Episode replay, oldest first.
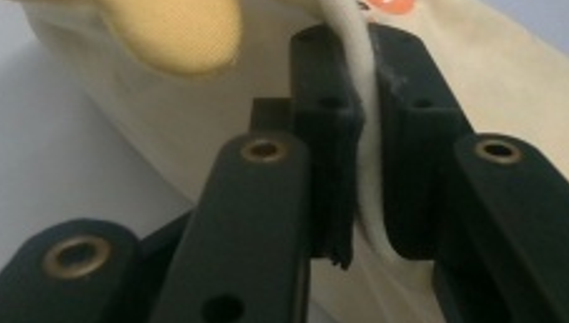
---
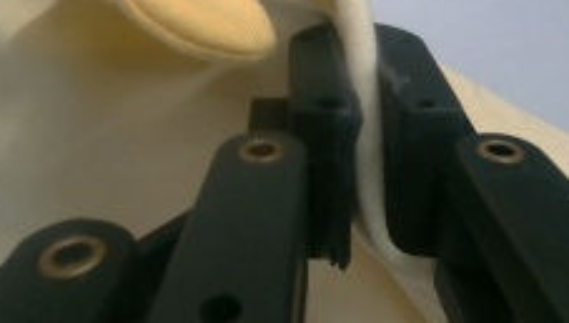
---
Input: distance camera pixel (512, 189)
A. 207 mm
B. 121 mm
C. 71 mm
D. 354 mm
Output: C
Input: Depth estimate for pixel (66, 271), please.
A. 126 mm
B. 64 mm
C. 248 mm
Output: B
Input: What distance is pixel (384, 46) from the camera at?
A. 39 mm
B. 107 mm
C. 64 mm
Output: B
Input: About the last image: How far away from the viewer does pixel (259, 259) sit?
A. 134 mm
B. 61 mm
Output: B
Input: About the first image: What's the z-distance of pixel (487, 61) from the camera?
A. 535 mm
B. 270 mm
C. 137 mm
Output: B
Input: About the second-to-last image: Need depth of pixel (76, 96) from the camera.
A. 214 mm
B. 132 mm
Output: A
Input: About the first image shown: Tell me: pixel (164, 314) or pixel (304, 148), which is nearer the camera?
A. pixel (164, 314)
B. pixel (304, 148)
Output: A
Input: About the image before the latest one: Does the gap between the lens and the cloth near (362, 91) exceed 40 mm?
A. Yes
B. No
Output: A
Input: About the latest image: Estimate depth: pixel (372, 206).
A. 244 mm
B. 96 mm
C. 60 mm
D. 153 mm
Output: B
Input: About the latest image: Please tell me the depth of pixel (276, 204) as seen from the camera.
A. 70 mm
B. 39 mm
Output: A
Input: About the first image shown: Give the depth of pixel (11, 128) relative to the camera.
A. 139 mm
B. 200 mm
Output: B
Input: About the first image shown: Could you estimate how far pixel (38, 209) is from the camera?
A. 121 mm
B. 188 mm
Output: B
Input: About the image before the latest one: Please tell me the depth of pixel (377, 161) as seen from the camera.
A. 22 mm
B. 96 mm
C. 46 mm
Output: B
